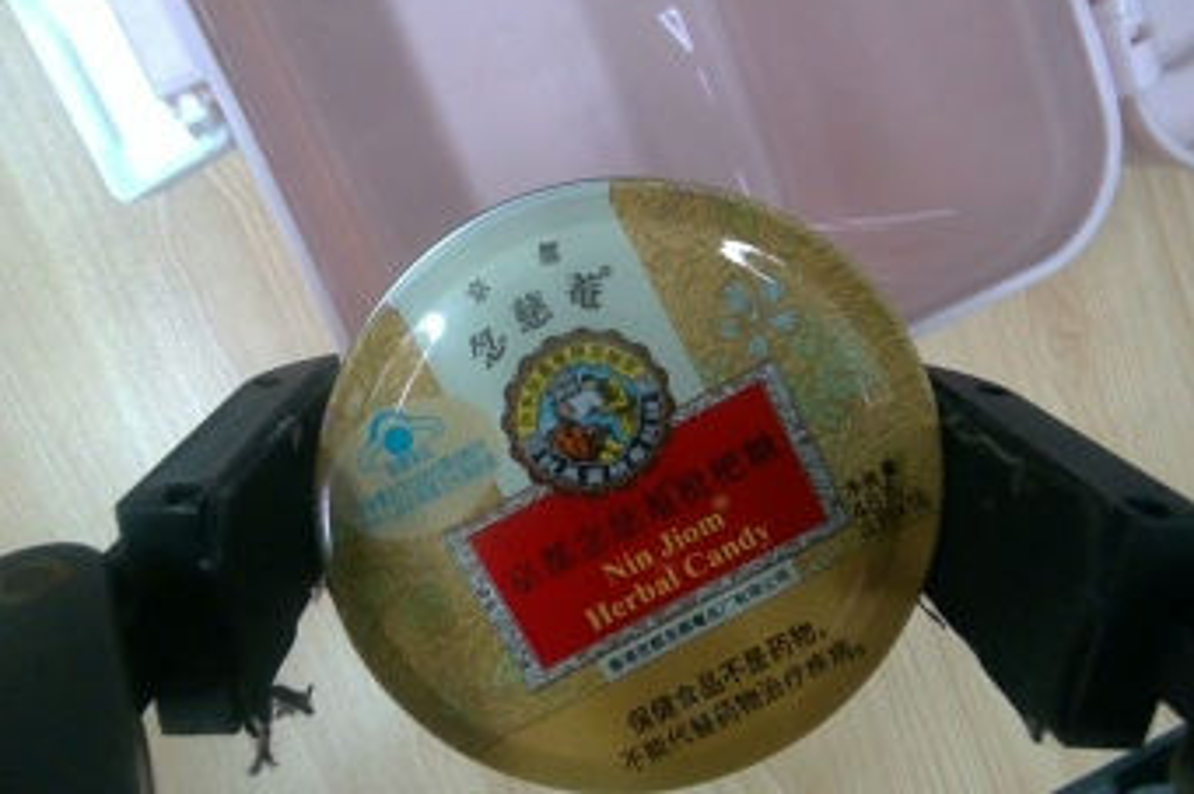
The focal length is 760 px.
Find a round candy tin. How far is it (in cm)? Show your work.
Pixel: (628, 466)
Edge pixels: (327, 486), (940, 486)
Apparent size = 940 - 327 = 613 px
Actual size ≈ 6.4 cm
Distance = focal length * actual size / apparent size = 760 * 6.4 / 613 = 7.9 cm
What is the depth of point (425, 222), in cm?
25.1
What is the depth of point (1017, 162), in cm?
16.6
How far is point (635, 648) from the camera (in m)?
0.079
